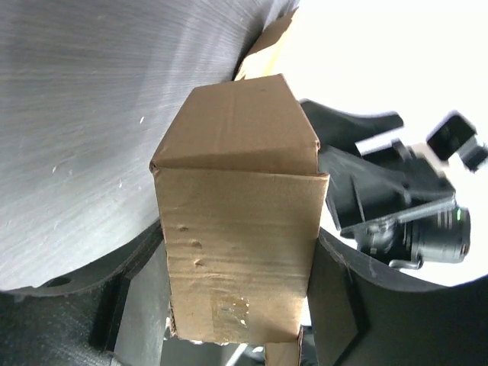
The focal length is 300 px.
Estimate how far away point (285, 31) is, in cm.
39.4
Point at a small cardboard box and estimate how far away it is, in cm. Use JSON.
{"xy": [241, 188], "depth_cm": 9.7}
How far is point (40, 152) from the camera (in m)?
0.13
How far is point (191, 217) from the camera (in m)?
0.10
